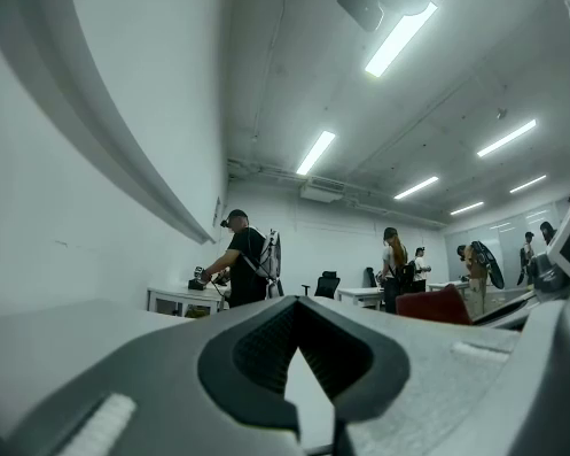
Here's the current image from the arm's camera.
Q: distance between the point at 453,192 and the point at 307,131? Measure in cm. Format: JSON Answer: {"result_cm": 522}
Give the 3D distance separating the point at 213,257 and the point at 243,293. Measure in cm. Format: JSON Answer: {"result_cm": 213}
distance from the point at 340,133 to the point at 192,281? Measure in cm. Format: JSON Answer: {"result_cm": 297}
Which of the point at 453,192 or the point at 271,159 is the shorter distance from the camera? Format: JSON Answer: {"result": "point at 271,159"}
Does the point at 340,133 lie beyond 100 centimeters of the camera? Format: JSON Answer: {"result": true}
